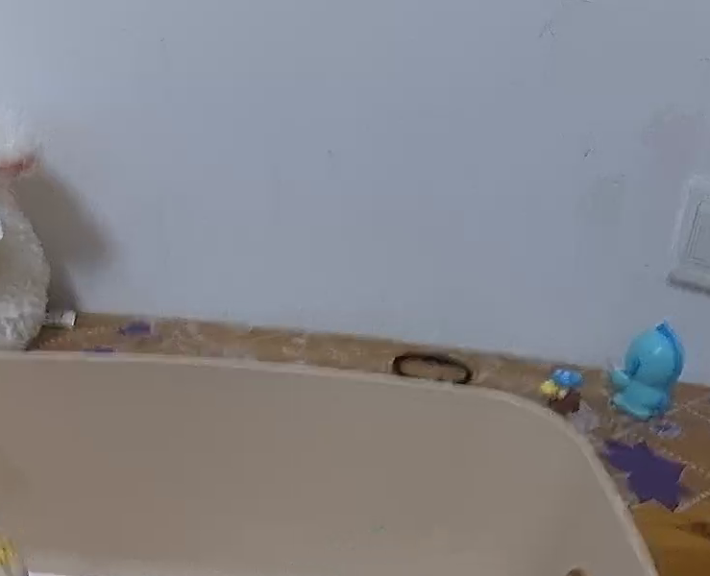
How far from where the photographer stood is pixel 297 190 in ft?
1.840

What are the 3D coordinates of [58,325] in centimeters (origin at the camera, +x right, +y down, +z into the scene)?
(-25.4, 2.4, 57.9)

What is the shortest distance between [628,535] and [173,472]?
0.615 ft

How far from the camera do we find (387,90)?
0.527 metres

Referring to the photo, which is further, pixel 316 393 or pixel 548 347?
pixel 548 347

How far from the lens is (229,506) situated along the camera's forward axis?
295 mm

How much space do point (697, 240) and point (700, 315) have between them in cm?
7.0

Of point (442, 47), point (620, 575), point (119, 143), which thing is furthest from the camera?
point (119, 143)

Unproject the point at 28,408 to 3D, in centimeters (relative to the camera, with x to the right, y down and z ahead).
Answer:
(-14.0, 4.6, 28.2)

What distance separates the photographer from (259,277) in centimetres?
59.0

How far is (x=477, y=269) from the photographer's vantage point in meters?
0.571

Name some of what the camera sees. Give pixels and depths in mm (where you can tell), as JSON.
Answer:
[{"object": "blue figurine", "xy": [651, 369], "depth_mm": 496}, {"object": "small toy", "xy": [562, 386], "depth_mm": 516}, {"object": "black hair tie", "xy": [432, 364]}]

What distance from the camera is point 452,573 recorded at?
0.293m

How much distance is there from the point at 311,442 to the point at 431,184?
12.26 inches

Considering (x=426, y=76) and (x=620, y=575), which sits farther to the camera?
(x=426, y=76)

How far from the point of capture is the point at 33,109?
0.548 m

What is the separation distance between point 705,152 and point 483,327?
23.6cm

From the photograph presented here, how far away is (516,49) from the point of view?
0.507 metres
